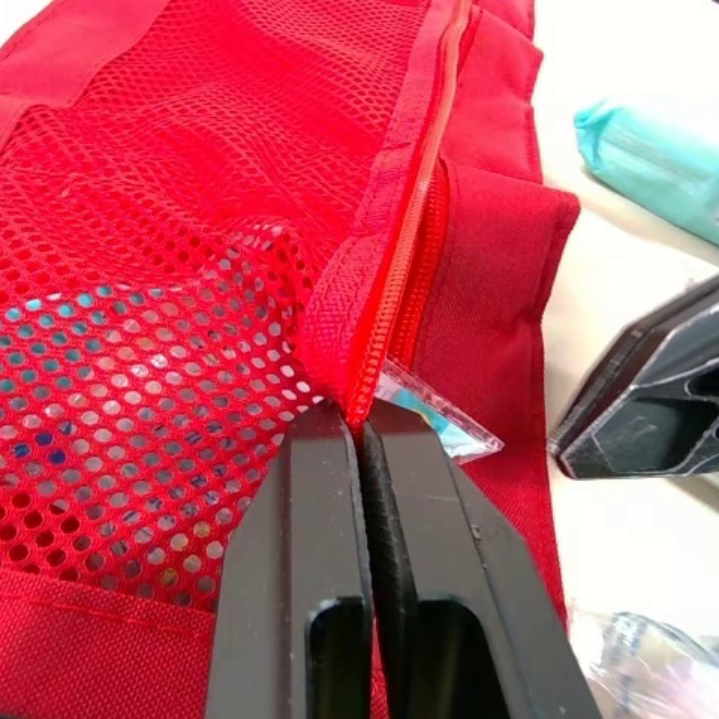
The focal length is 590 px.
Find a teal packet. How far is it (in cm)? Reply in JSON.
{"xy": [709, 187], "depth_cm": 19.5}
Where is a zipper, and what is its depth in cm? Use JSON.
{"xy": [390, 300], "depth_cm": 9.5}
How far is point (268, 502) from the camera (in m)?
0.066
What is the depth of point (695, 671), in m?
0.114
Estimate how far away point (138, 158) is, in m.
0.149
